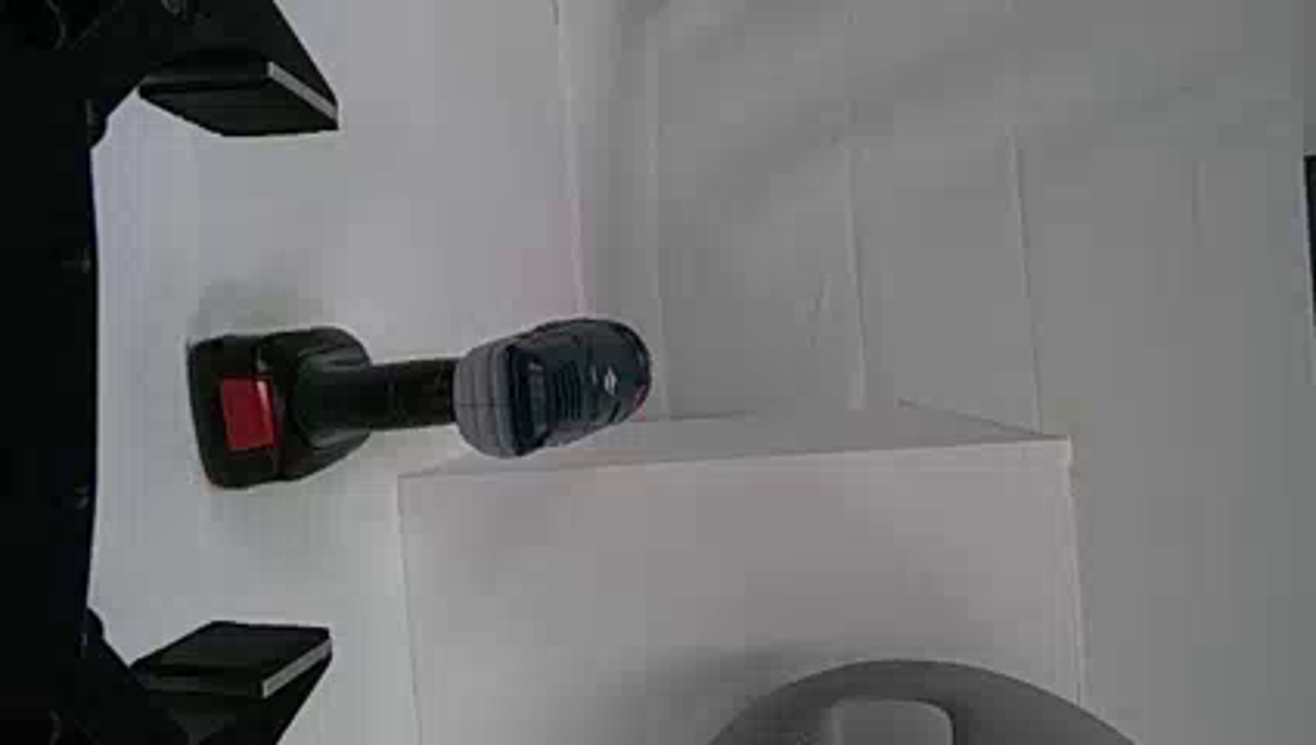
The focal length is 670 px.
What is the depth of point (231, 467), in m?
0.271
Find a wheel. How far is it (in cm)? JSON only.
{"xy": [1032, 712], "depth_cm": 30.7}
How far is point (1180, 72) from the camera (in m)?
0.902
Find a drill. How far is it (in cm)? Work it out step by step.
Location: (414, 392)
Edge pixels: (194, 415), (648, 370)
Apparent size = √((648 − 194)² + (415 − 370)²) = 456 px
Real size ≈ 18.7 cm
Depth = focal length × real size ÷ apparent size = 670 × 18.7 ÷ 456 = 27.5 cm
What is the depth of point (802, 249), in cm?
95.6
